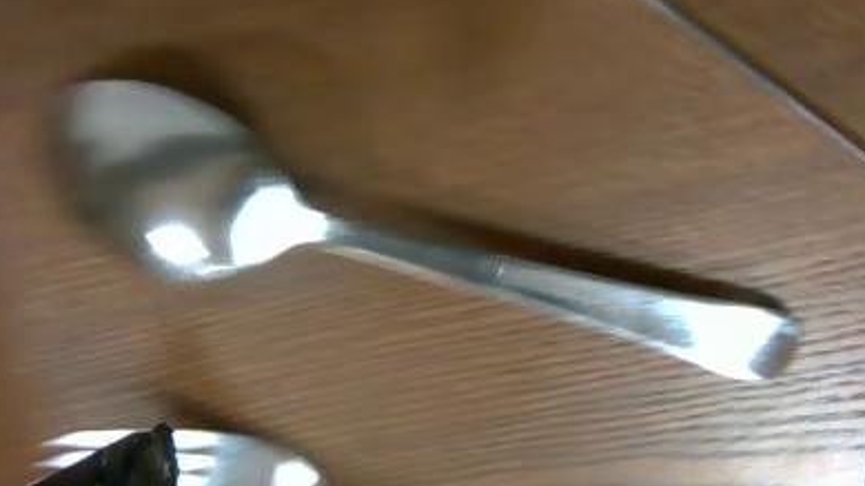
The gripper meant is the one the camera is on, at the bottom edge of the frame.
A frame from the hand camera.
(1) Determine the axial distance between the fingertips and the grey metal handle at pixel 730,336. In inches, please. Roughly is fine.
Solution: roughly 3 inches
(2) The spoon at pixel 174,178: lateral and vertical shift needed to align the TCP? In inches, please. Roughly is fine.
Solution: 3 inches left, 0 inches up
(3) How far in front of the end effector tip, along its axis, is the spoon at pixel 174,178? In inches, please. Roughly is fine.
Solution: roughly 3 inches
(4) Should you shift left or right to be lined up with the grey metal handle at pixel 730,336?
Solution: right
